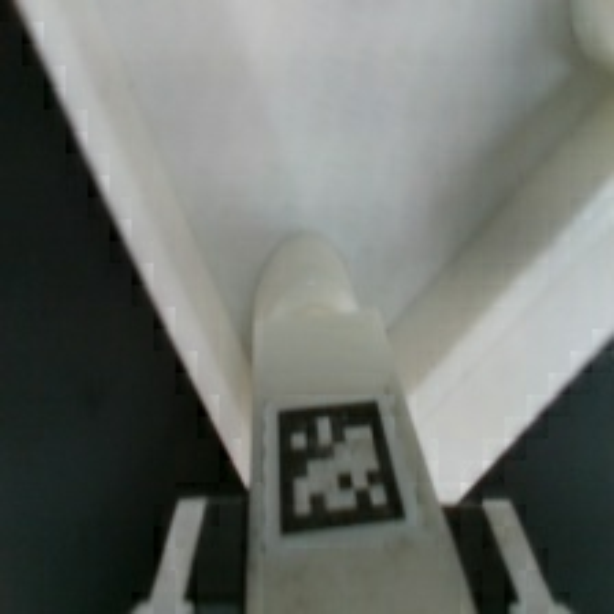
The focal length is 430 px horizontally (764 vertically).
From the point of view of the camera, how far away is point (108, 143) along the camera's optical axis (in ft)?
0.344

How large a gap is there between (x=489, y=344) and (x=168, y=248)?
9.0 cm

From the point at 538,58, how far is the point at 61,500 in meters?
0.175

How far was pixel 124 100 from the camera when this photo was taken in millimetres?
120

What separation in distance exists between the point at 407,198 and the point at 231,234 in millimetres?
57

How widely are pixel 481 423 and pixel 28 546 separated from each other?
0.491 ft

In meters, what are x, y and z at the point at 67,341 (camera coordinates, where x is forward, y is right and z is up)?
(0.136, -0.076, -0.007)

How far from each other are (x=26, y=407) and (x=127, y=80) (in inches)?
2.68

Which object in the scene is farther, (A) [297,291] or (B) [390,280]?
(B) [390,280]

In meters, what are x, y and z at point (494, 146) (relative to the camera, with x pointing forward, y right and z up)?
(0.141, 0.060, 0.028)

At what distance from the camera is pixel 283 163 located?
5.27 inches

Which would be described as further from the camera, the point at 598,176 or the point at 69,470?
the point at 69,470

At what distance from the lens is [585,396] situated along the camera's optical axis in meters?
0.165

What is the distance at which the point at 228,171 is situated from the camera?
0.433 ft

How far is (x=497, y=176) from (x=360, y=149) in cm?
4.7

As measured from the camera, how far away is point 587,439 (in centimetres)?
16.9

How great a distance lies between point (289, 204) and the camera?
136 millimetres

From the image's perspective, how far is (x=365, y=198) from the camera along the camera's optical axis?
0.140 meters

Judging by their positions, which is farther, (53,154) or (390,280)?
(390,280)

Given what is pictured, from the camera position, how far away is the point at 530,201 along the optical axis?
132 mm

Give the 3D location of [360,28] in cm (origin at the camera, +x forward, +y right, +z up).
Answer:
(12.9, 1.5, 4.6)
